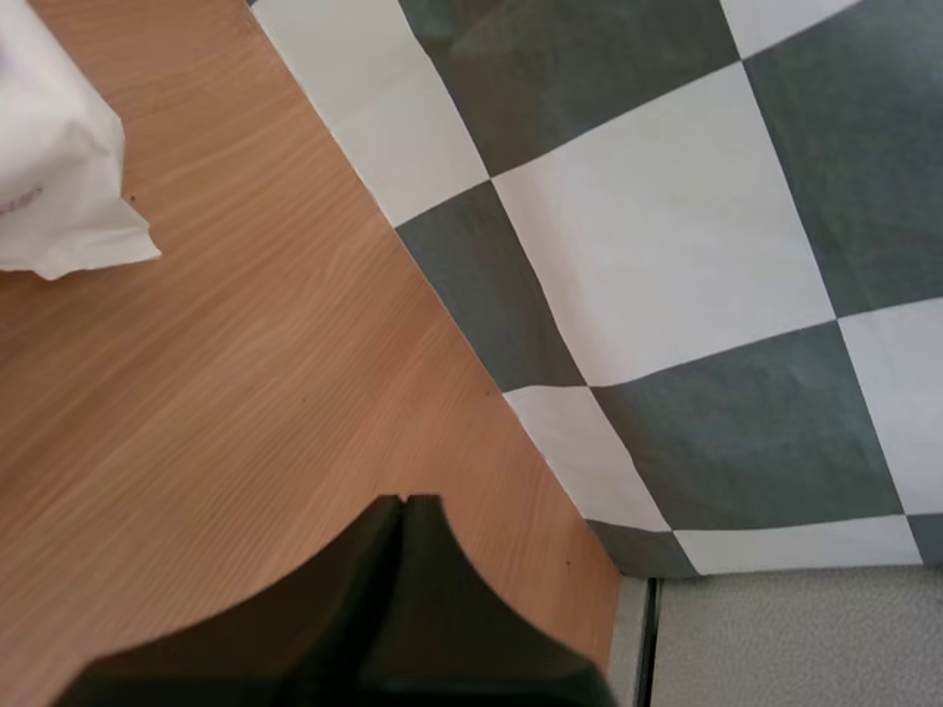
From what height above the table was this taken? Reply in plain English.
It's 24.5 centimetres up.

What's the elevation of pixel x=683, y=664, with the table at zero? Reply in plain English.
Its height is 6.4 centimetres.

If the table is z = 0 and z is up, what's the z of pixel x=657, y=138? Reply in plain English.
Its height is 18.6 centimetres.

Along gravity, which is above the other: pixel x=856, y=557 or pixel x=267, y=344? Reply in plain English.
It's pixel x=856, y=557.

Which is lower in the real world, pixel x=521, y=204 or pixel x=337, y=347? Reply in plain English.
It's pixel x=337, y=347.

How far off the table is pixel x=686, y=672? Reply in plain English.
It's 6.6 centimetres up.

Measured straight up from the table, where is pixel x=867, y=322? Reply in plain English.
It's 24.8 centimetres up.

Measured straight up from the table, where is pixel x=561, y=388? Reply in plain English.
It's 5.6 centimetres up.

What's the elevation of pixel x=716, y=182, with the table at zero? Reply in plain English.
Its height is 20.3 centimetres.

